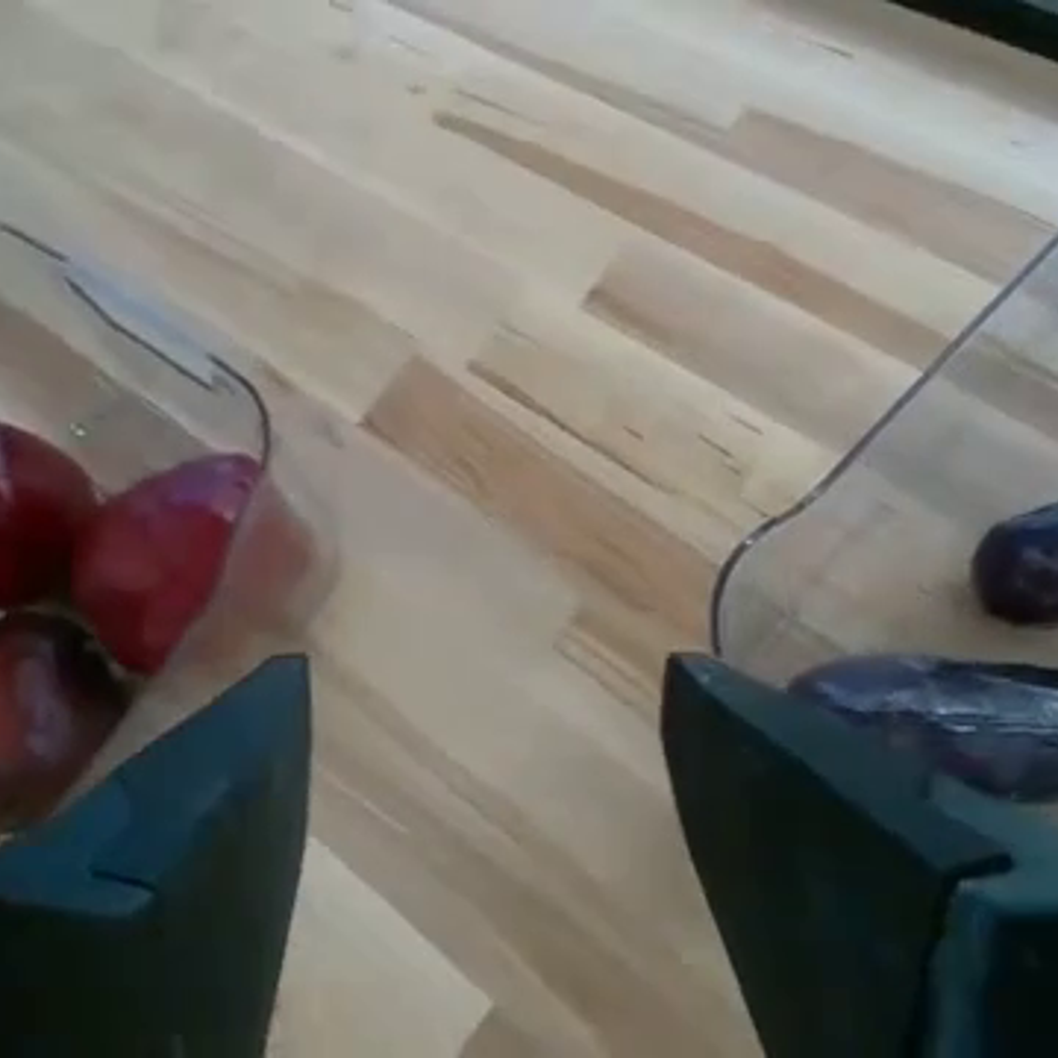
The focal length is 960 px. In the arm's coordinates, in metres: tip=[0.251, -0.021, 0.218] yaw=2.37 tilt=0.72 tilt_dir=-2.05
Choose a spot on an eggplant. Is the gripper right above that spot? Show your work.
Eggplant: pixel (1035, 733)
Going straight down, the gripper lands at: (624, 803)
Error right in the picture: about 0.118 m
Error up in the picture: about 0.016 m
Picture right, in the arm's axes = (cos(yaw), sin(yaw)) = (cos(2.37), sin(2.37)) = (-0.717, 0.697)
Picture up, in the arm's axes = (-sin(yaw), cos(yaw)) = (-0.697, -0.717)
Move = error right * picture right + error up * picture up = 0.118 * (-0.717, 0.697) + 0.016 * (-0.697, -0.717) = (-0.096, 0.071) m
New position = tip + move = (0.251, -0.021) + (-0.096, 0.071) = (0.155, 0.050) m
Distance to move = sqrt((-0.096)^2 + 0.071^2) = 0.119 m
Lined up (within 0.02 m)? 0.119 >= 0.02, so no
